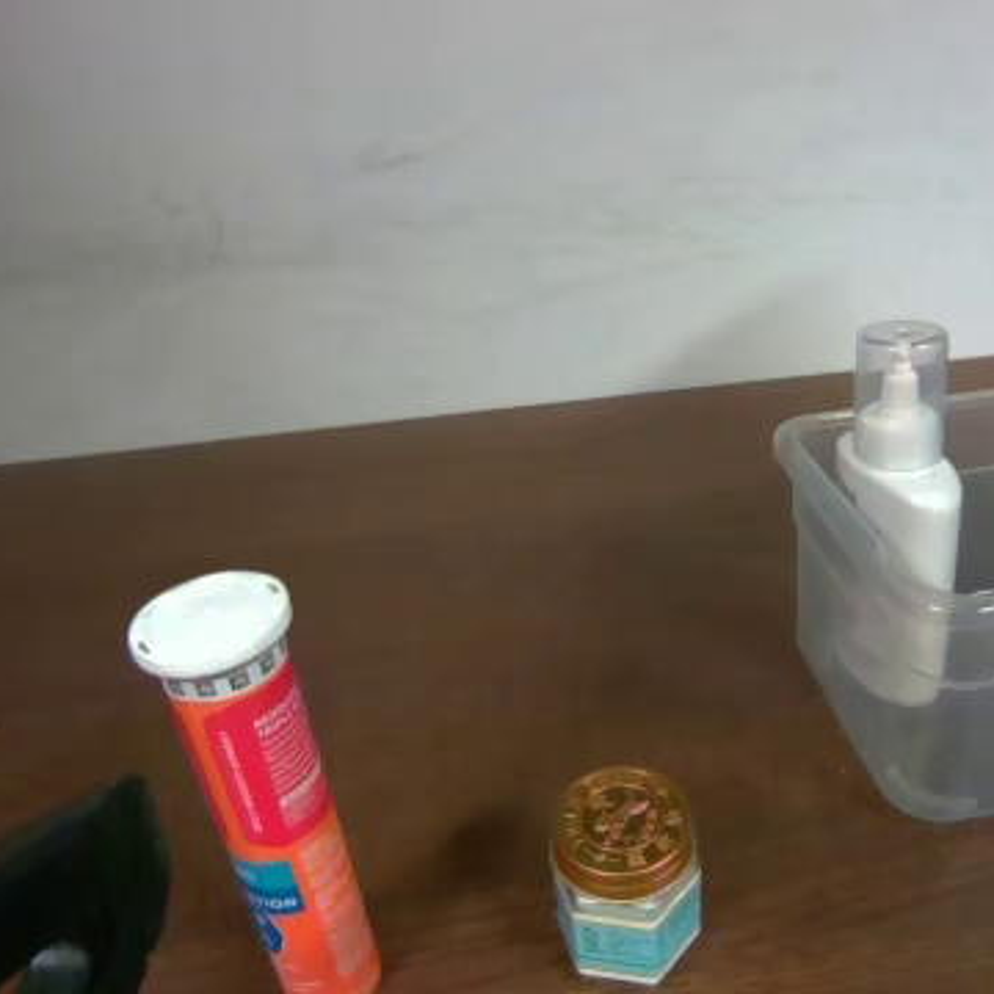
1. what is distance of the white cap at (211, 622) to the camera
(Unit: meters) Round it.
0.20 meters
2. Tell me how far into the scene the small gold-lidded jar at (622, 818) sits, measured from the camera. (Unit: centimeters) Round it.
25 centimeters
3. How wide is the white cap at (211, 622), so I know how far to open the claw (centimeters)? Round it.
3 centimeters
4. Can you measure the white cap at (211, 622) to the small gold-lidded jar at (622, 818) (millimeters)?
121 millimeters
